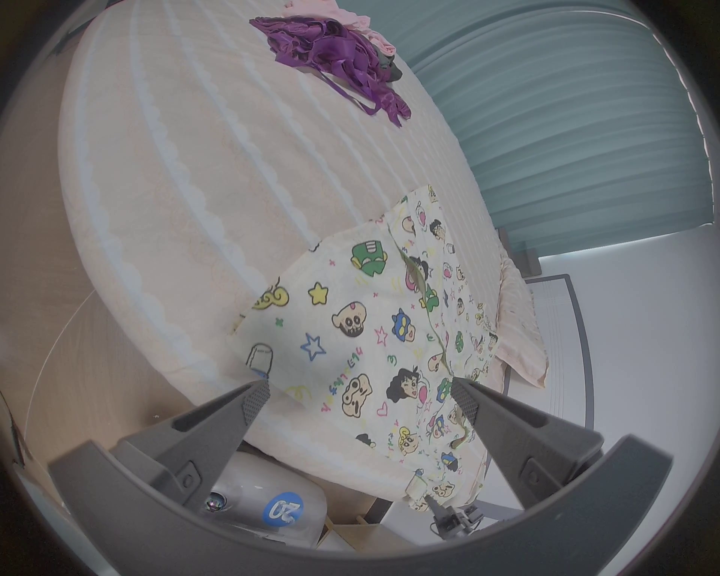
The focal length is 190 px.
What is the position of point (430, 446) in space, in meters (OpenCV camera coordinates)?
(0.128, 0.285, 0.276)

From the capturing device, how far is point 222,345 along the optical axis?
127mm

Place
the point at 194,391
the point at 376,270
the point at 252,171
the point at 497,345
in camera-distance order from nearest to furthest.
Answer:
1. the point at 194,391
2. the point at 252,171
3. the point at 376,270
4. the point at 497,345

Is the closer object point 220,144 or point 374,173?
point 220,144

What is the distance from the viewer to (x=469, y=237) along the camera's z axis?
59.3 centimetres

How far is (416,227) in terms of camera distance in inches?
12.91

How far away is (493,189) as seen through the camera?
1.18 metres

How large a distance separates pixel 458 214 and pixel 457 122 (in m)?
1.07

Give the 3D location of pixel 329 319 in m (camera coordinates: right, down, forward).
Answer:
(-0.030, 0.032, 0.191)

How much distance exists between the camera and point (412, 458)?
25.4 cm

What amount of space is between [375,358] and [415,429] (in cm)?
15.2

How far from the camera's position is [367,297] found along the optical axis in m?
0.23

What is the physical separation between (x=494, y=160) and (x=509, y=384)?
1.42 metres

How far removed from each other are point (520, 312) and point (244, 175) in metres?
1.10

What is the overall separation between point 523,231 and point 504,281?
35.61 inches

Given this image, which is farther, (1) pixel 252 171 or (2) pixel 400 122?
(2) pixel 400 122

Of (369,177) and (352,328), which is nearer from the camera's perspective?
(352,328)

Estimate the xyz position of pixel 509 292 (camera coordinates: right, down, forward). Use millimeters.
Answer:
(728, 22, 800)

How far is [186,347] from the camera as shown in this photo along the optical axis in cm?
11.2

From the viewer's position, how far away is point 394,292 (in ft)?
0.85

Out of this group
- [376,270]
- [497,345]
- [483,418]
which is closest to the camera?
[483,418]

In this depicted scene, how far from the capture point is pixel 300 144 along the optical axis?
197 millimetres

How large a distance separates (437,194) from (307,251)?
421 mm
